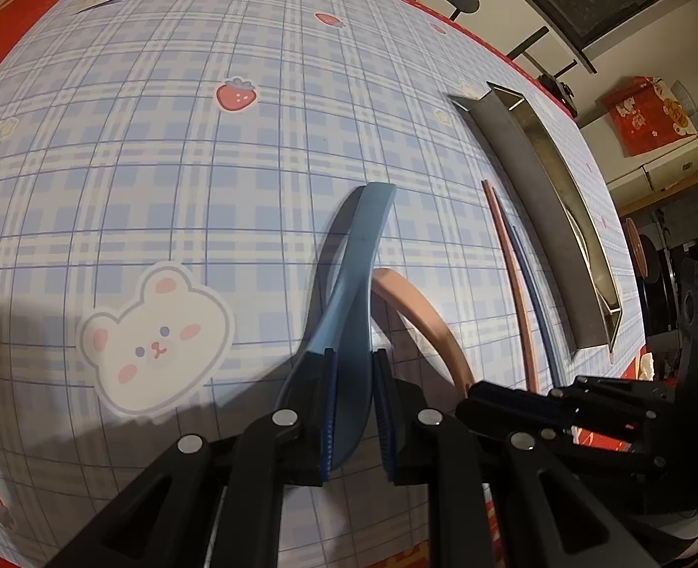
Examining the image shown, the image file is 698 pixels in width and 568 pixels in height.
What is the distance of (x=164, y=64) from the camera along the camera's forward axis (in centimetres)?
12.8

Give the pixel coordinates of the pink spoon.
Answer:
(421, 310)

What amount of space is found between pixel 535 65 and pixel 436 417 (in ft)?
6.124

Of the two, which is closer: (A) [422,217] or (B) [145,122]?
(B) [145,122]

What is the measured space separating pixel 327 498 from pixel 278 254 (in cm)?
11.6

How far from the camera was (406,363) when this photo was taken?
0.151m

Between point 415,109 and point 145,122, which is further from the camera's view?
point 415,109

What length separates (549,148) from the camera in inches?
10.52

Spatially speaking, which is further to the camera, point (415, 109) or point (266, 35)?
point (415, 109)

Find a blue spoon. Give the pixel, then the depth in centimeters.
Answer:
(361,266), 13.8 centimeters

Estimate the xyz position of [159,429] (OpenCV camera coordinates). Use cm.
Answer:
(-7.5, 5.7, 9.4)

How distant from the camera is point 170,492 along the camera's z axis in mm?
46

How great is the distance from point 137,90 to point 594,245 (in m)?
0.436

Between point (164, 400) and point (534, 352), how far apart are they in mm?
235

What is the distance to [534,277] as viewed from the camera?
228 mm

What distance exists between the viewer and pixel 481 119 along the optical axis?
0.251m

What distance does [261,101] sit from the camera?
0.152 meters

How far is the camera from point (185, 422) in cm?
10.0

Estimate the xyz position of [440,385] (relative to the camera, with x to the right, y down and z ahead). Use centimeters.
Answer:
(5.1, 5.6, 15.7)
